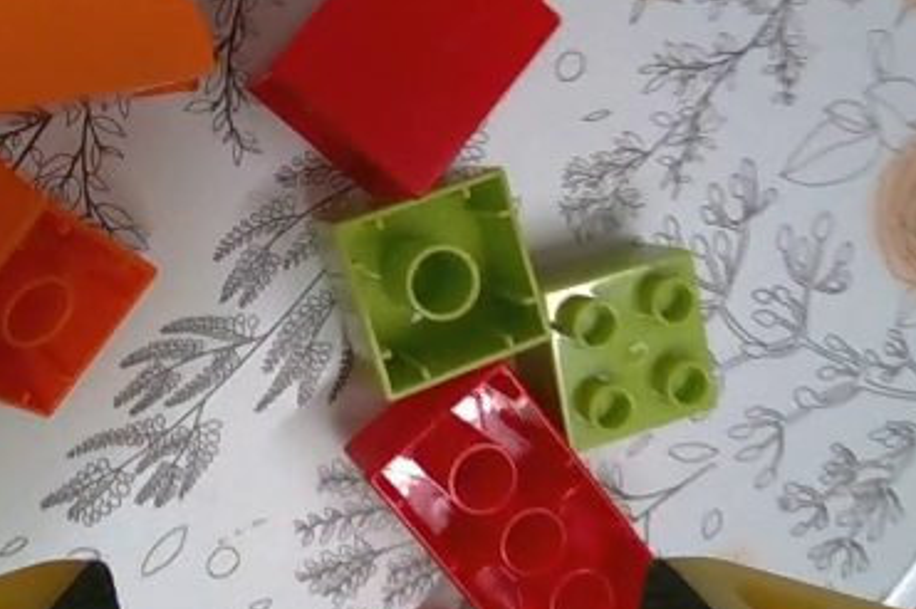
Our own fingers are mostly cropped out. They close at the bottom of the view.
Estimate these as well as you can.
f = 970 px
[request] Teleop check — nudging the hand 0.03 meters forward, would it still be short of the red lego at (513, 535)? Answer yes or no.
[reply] yes
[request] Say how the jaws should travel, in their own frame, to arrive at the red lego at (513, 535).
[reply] right: 0.026 meters / down: 0.051 meters / forward: 0.065 meters
